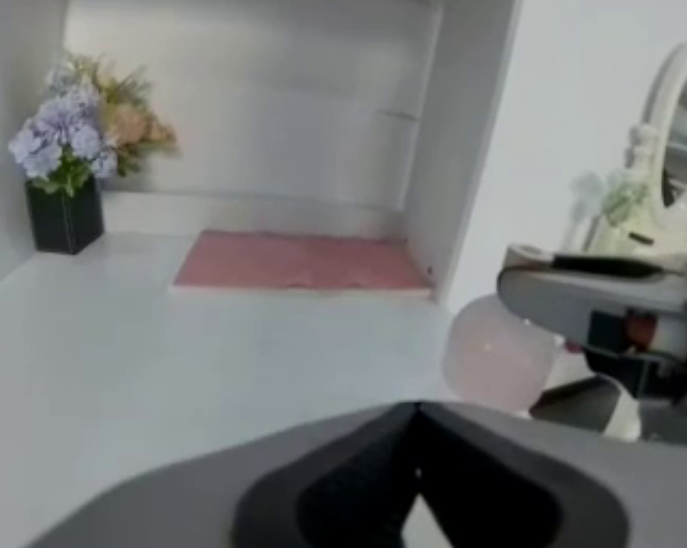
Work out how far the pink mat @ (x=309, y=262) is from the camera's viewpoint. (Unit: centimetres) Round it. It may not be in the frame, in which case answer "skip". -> 53 cm or so.
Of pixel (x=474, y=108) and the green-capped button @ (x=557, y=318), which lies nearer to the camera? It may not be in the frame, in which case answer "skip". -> skip
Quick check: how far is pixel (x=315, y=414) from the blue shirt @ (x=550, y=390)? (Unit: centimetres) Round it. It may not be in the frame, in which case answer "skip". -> skip
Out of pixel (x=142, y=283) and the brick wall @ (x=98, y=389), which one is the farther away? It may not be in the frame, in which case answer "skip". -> skip
